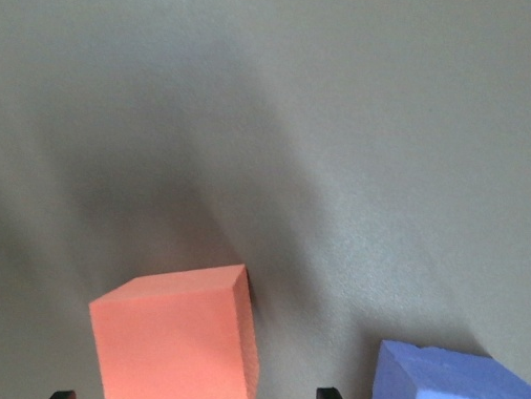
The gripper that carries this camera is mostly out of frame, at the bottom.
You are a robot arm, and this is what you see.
gripper line-up move for the orange block ... 0.8 cm left / 2.7 cm up
